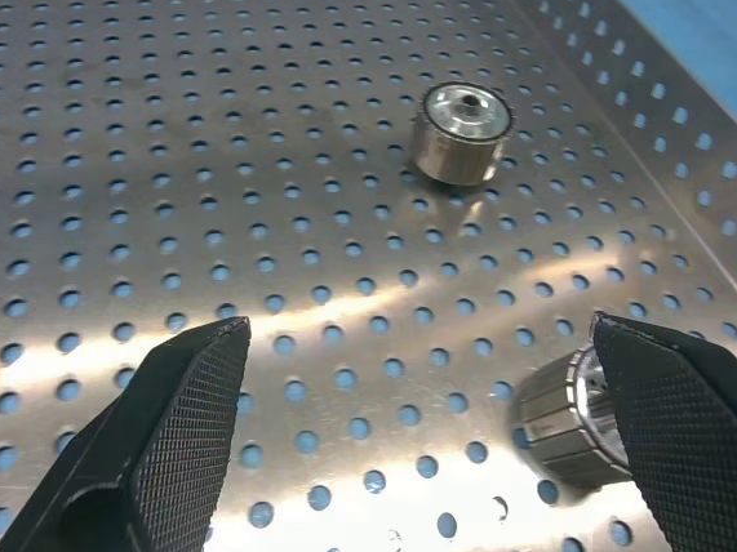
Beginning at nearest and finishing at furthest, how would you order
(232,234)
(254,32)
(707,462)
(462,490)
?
(707,462)
(462,490)
(232,234)
(254,32)

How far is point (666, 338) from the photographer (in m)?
0.084

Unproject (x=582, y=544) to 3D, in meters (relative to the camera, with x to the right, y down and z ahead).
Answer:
(0.066, 0.083, 0.158)

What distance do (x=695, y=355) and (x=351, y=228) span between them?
15.3cm

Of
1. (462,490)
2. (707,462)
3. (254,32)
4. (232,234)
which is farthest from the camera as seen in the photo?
(254,32)

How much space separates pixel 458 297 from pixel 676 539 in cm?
13.1

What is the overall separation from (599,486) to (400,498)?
6.4cm

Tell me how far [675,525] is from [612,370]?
2.8cm

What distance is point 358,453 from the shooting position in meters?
0.166

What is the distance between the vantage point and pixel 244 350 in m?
0.099

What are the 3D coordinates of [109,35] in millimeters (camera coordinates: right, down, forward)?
(-144, -133, 278)

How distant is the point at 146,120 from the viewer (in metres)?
0.242

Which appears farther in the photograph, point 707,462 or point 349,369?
point 349,369

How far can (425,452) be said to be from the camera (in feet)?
0.552

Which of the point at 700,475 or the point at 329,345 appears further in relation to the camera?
the point at 329,345

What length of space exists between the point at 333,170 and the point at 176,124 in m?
0.081

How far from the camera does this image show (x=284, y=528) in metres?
0.151

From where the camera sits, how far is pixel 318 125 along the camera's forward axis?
0.250m

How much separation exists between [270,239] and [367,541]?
0.117m

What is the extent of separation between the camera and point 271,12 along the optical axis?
307mm

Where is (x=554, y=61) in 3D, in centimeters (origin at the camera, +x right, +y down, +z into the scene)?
(10.9, -12.6, 29.9)

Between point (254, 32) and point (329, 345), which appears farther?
point (254, 32)

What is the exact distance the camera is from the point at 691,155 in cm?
24.0
